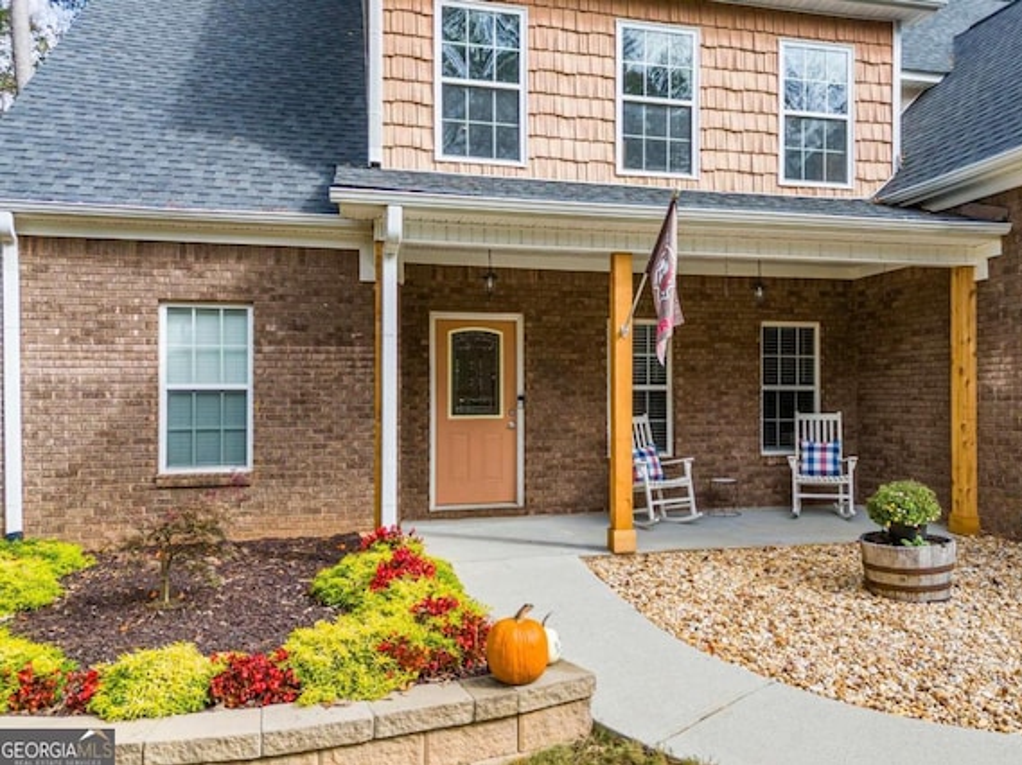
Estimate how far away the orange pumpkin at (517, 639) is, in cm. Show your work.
Edge pixels: (526, 603), (525, 685)
Actual span ≈ 34.6 cm
Apparent span = √((526 − 525)² + (685 − 603)²) = 82 px
Focal length ≈ 780 px
Depth = focal length × actual span / apparent span = 780 × 34.6 / 82 = 329.1 cm
